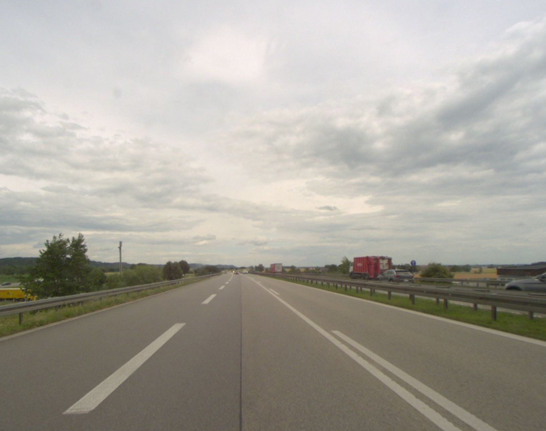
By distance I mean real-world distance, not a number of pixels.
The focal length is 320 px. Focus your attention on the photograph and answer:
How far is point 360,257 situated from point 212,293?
30811 mm

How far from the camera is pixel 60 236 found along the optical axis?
24.8 m

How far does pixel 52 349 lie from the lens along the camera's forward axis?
639 cm

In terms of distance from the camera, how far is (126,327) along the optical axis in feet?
29.8

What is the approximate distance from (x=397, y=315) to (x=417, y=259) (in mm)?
36935

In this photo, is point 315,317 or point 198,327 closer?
point 198,327

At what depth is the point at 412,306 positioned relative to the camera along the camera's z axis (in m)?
13.3

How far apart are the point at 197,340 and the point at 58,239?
23.2m

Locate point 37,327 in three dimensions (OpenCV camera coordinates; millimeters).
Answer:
(-7154, 3345, 8648)

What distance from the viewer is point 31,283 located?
21.1 metres

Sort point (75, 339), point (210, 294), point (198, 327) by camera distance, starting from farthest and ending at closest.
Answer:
point (210, 294) → point (198, 327) → point (75, 339)

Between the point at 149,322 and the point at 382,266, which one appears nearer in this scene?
the point at 149,322

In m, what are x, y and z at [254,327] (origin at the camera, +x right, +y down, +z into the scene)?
(-0.54, 3.24, 8.95)

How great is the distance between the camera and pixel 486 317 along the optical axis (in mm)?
10276

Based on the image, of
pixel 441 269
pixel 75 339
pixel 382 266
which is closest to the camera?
pixel 75 339

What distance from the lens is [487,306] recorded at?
8.38 m

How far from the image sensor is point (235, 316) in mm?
11010

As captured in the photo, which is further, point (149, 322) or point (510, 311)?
point (149, 322)

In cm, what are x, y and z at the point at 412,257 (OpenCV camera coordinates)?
(1813, 573, 4411)

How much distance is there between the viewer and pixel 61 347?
21.5 ft

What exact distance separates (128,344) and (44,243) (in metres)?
20.7

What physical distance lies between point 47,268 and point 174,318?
17.3 m

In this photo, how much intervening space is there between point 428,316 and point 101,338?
9.57 m
